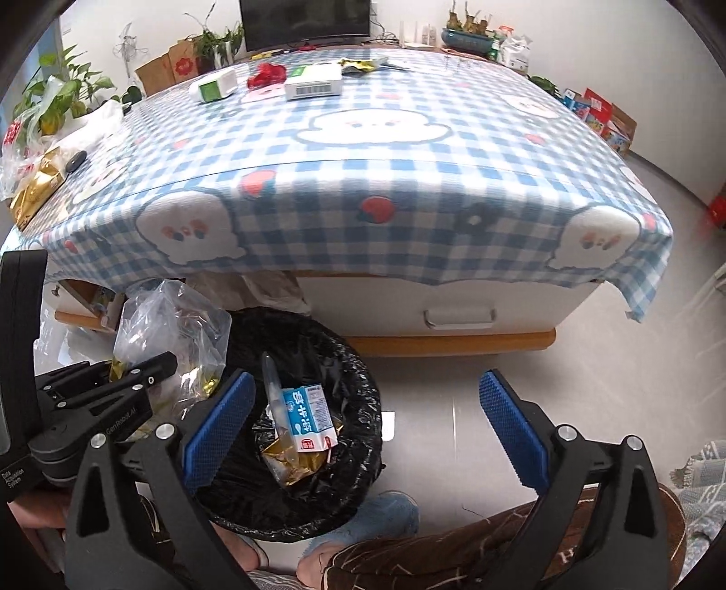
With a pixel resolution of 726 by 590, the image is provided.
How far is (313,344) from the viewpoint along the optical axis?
33.4 centimetres

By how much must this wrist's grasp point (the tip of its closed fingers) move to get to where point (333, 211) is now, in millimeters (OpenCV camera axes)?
(-24, -89, 40)

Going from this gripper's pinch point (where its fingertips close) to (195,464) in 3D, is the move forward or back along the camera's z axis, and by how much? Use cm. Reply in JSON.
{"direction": "back", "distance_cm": 7.3}

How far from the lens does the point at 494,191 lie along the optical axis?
6.15 inches

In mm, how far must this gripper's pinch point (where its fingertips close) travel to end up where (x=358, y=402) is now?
174

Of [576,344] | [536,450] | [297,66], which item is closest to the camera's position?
[536,450]

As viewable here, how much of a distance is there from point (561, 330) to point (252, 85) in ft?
2.693

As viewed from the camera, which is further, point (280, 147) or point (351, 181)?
point (280, 147)

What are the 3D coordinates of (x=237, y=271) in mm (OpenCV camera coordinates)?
(-117, -22, 227)

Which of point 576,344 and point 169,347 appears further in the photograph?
point 576,344

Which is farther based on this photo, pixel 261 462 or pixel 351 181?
pixel 261 462

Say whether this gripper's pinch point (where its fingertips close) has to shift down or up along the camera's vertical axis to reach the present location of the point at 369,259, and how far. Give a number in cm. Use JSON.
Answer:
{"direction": "up", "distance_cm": 6.3}

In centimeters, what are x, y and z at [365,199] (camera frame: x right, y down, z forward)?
(-0.3, -5.8, 16.2)

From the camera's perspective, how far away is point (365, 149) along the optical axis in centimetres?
17.3

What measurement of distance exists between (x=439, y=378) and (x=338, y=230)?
17.90 inches

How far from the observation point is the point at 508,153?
18.3 cm

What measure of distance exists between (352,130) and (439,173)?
8.3 centimetres

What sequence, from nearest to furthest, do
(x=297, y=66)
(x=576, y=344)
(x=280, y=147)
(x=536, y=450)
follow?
(x=536, y=450) < (x=280, y=147) < (x=297, y=66) < (x=576, y=344)

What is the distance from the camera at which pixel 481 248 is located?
0.194 m

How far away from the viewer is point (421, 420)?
0.503m

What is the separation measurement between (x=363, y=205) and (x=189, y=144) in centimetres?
19.9

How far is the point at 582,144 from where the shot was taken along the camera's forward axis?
0.739 feet

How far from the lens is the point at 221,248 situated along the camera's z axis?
0.197 metres

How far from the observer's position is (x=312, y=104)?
230 millimetres

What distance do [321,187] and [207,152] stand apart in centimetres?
12.8

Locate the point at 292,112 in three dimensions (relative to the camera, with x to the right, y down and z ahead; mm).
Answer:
(-74, -175, 219)

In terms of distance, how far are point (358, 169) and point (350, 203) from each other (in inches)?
0.84
